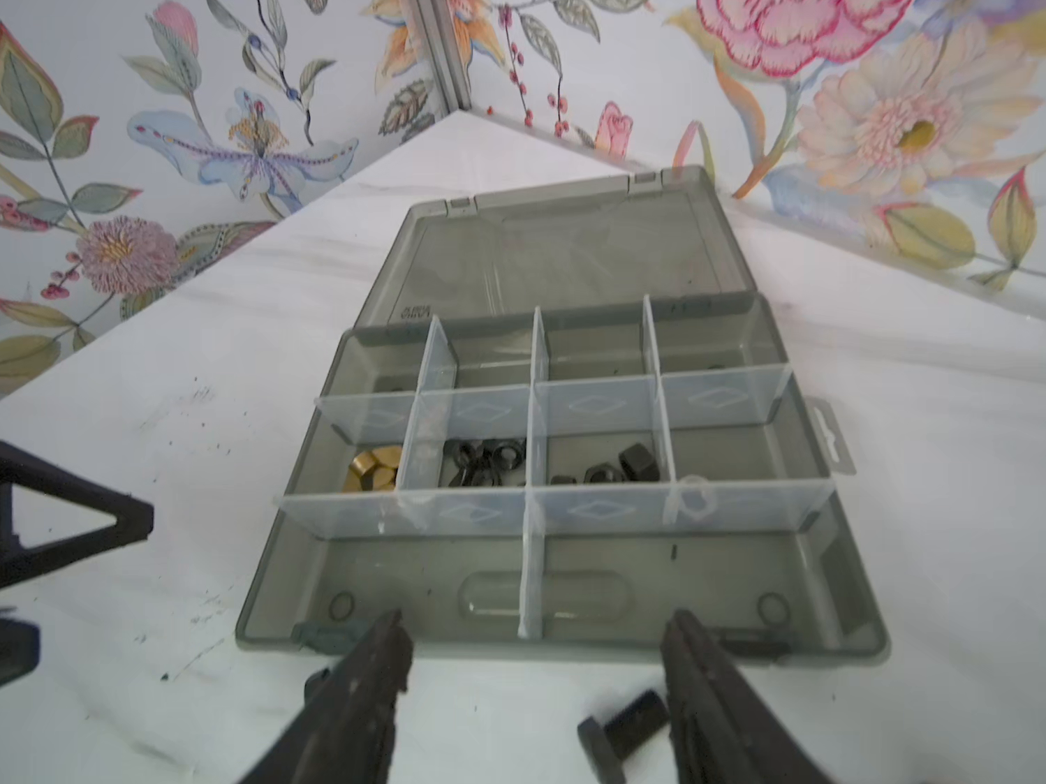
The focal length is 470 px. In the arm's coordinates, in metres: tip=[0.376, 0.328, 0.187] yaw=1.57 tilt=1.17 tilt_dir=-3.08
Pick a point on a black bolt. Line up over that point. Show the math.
Black bolt: pixel (609, 741)
Going straight down, the gripper lands at: (581, 720)
Error right in the picture ≈ 0.013 m
Error up in the picture ≈ -0.008 m
Picture right, in the arm's axes = (cos(yaw), sin(yaw)) = (cos(1.57), sin(1.57)) = (0.001, 1.000)
Picture up, in the arm's axes = (-sin(yaw), cos(yaw)) = (-1.000, 0.001)
Move = error right × picture right + error up × picture up = 0.013 × (0.001, 1.000) + (-0.008) × (-1.000, 0.001) = (0.008, 0.013) m
New position = tip + move = (0.376, 0.328) + (0.008, 0.013) = (0.384, 0.341) m
Distance to move = √(0.008² + 0.013²) = 0.015 m
Already lined up (within 0.02 m)? 0.015 < 0.02, so yes
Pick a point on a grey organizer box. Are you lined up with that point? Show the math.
Grey organizer box: pixel (568, 322)
Going straight down, the gripper lands at: (581, 720)
Error right in the picture ≈ 0.011 m (as if seen from straight overhead; perspective puts the point's pixel left of the landing spot)
Error up in the picture ≈ 0.212 m
Picture right, in the arm's axes = (cos(yaw), sin(yaw)) = (cos(1.57), sin(1.57)) = (0.001, 1.000)
Picture up, in the arm's axes = (-sin(yaw), cos(yaw)) = (-1.000, 0.001)
Move = error right × picture right + error up × picture up = 0.011 × (0.001, 1.000) + 0.212 × (-1.000, 0.001) = (-0.212, 0.011) m
New position = tip + move = (0.376, 0.328) + (-0.212, 0.011) = (0.164, 0.339) m
Distance to move = √((-0.212)² + 0.011²) = 0.212 m
Lined up (within 0.02 m)? 0.212 ≥ 0.02, so no
